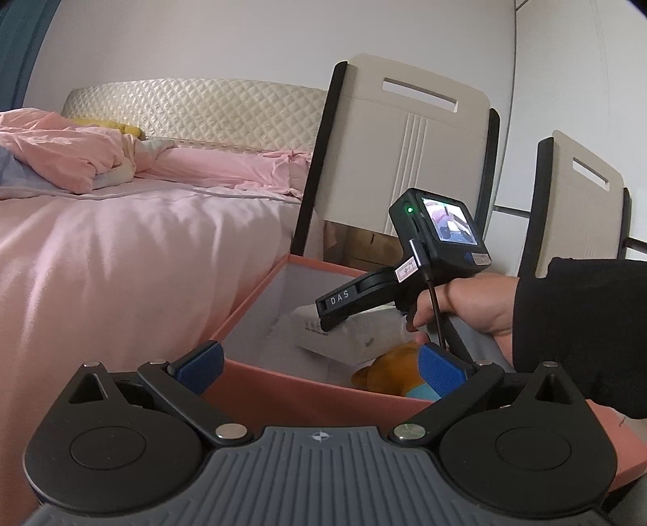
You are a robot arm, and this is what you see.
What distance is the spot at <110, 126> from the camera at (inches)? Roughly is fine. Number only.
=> 45
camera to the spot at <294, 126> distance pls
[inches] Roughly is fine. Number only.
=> 47
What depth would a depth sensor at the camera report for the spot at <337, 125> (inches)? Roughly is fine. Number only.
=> 19
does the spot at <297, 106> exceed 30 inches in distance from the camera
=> Yes
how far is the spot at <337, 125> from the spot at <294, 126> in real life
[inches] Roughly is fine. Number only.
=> 32
